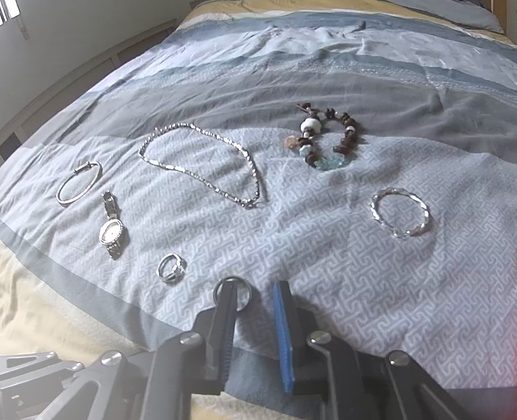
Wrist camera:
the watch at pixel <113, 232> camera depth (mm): 183
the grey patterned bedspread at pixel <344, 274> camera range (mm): 125
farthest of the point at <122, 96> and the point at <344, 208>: point at <122, 96>
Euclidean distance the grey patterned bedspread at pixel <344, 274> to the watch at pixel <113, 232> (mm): 170
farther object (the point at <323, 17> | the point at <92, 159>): point at <323, 17>
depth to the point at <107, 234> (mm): 183
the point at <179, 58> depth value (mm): 571
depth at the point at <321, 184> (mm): 170
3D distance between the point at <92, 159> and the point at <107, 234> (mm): 162
